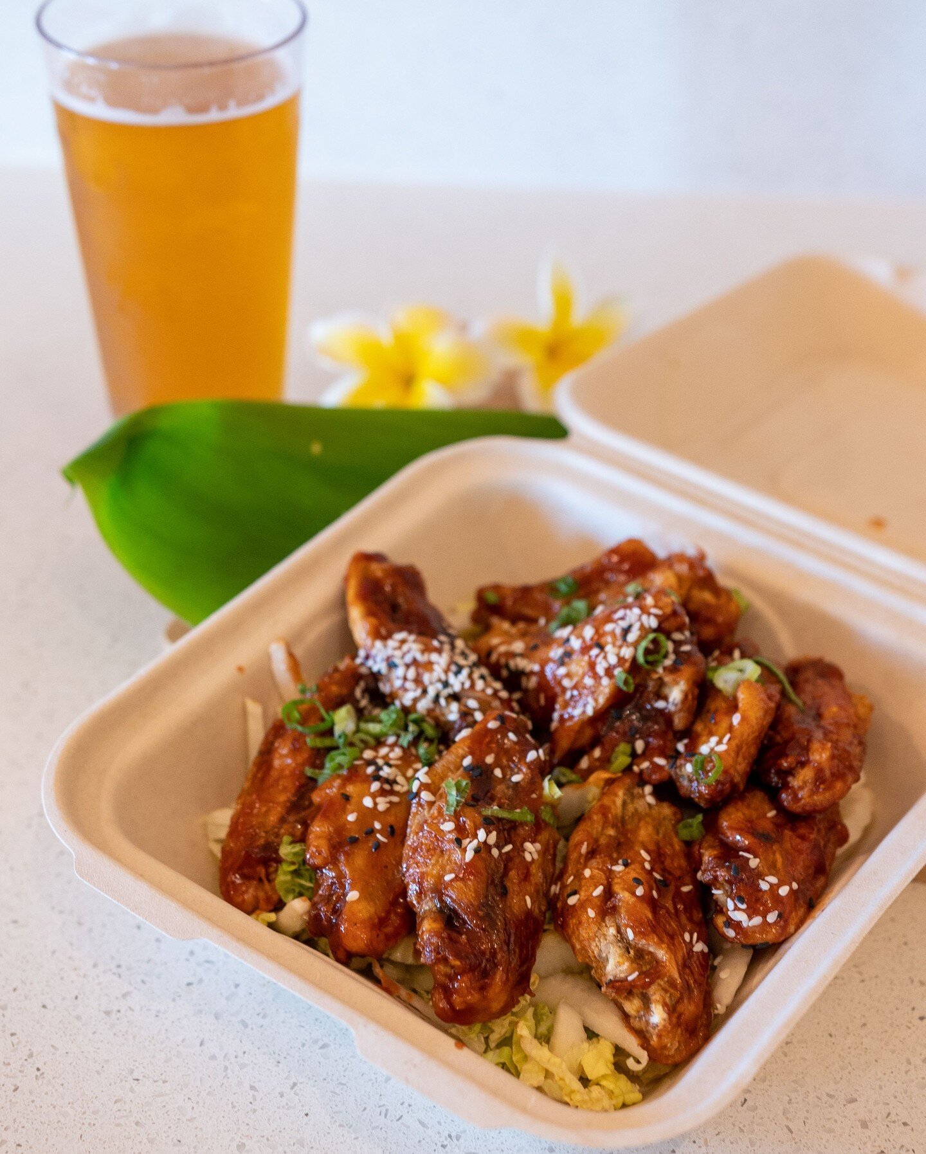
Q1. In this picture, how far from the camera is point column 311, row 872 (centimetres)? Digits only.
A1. 46.9

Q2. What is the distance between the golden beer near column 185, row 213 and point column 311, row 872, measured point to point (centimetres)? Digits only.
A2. 24.4

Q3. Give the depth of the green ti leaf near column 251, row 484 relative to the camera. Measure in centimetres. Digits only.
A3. 59.6

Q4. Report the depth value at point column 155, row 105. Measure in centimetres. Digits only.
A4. 58.0

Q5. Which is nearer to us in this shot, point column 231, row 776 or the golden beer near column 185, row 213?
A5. point column 231, row 776

